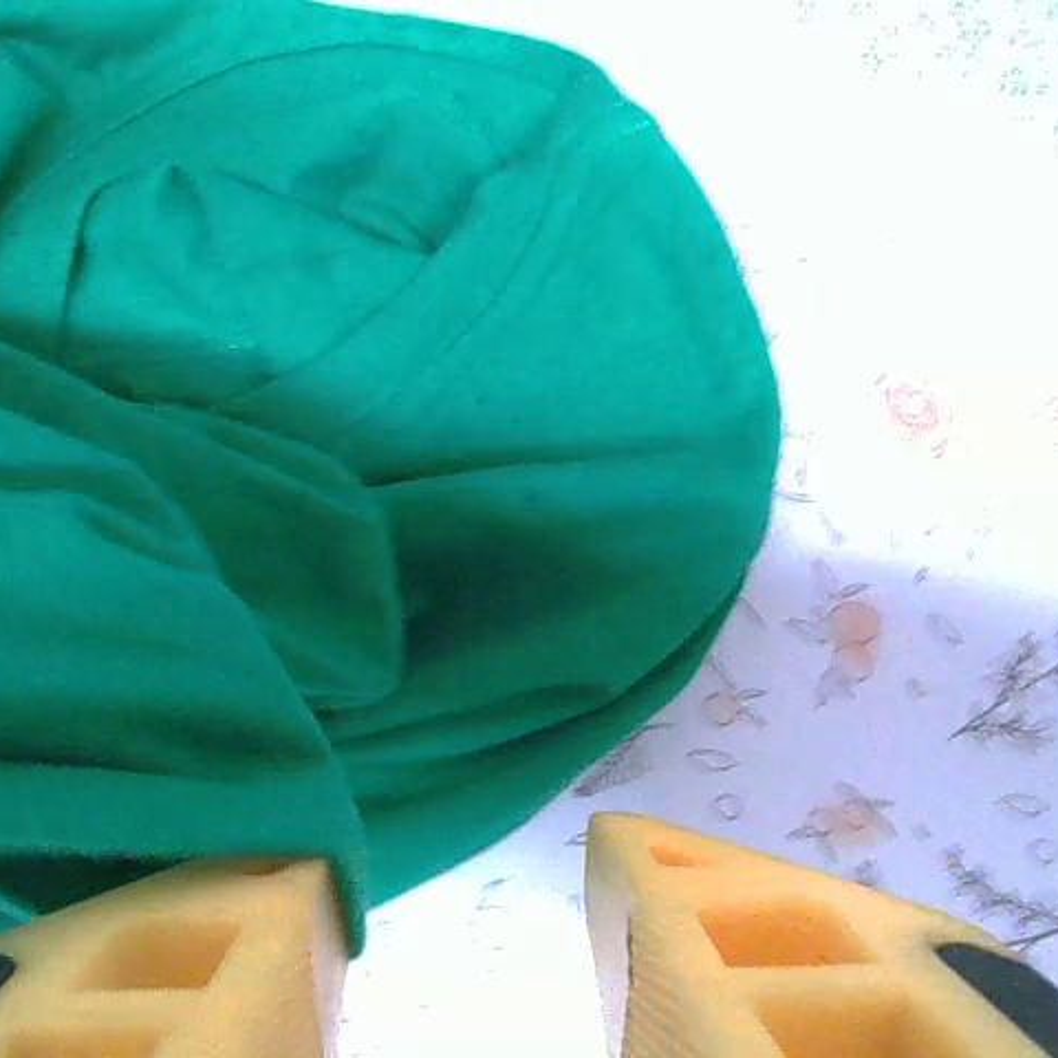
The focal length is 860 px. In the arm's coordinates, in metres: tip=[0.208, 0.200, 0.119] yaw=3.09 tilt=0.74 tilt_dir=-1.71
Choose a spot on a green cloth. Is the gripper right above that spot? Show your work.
Green cloth: pixel (265, 395)
Where the gripper would land: (434, 825)
Offset right in the image ≈ -0.035 m
Offset up in the image ≈ 0.086 m
Image right, in the arm's axes = (cos(yaw), sin(yaw)) = (cos(3.09), sin(3.09)) = (-0.999, 0.052)
Image up, in the arm's axes = (-sin(yaw), cos(yaw)) = (-0.052, -0.999)
Move = offset right × image right + offset up × image up = -0.035 × (-0.999, 0.052) + 0.086 × (-0.052, -0.999) = (0.030, -0.088) m
Target = tip + move = (0.208, 0.200) + (0.030, -0.088) = (0.238, 0.112) m
Length of the move = √(0.030² + (-0.088)²) = 0.093 m
Lined up (within 0.02 m)? 0.093 ≥ 0.02, so no
